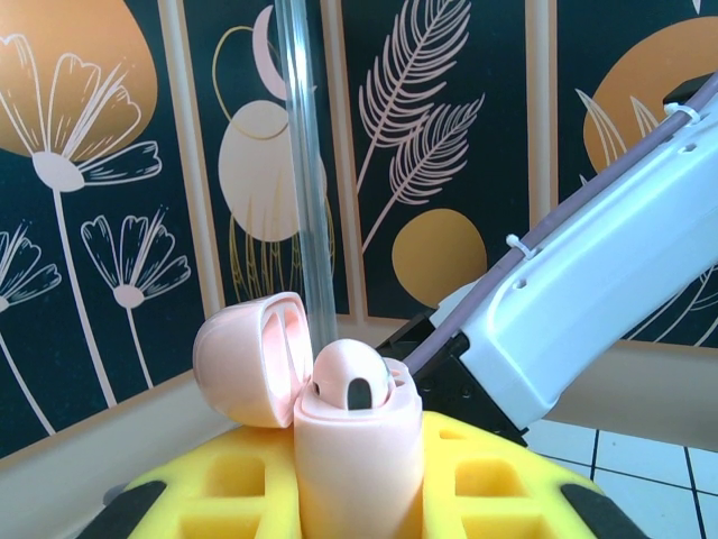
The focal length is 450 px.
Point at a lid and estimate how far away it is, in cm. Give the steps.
Pixel: (252, 348)
Edge pixels: (243, 304), (263, 425)
Span in pixels = √((263 - 243)² + (425 - 304)²) = 123 px
Physical span ≈ 2.0 cm
Distance = focal length × physical span / span in pixels = 450 × 2.0 / 123 = 7.3 cm
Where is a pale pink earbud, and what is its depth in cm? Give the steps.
Pixel: (352, 378)
Edge pixels: (316, 358), (389, 395)
Span in pixels = √((389 - 316)² + (395 - 358)²) = 82 px
Physical span ≈ 1.3 cm
Distance = focal length × physical span / span in pixels = 450 × 1.3 / 82 = 7.1 cm
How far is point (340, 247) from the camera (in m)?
0.89
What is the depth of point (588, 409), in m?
0.69
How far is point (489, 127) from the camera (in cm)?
69.1
